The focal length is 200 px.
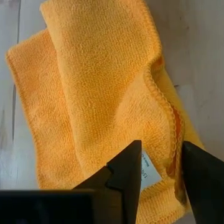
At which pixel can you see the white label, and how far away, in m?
(152, 175), 0.114 m

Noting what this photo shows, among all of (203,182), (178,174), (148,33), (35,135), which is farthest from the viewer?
(35,135)

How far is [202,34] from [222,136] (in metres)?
0.09

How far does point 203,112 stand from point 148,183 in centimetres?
7.1

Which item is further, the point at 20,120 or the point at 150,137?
the point at 20,120

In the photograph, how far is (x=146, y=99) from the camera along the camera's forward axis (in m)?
0.12

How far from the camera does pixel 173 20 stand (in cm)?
17.3

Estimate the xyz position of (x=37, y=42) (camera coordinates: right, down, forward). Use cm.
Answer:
(-7.0, -6.6, 20.5)

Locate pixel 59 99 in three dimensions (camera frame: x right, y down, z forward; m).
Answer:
(-0.046, -0.011, 0.189)

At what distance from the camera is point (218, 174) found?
6.2 cm

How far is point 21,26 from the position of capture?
9.52 inches

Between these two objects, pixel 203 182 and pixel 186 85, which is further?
pixel 186 85

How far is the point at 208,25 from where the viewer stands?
159 mm

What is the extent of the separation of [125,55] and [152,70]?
1.18 inches

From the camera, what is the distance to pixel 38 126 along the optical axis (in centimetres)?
19.2

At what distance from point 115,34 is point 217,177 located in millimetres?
131

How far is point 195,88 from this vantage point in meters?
0.15

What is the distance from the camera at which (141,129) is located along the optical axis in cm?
12.4
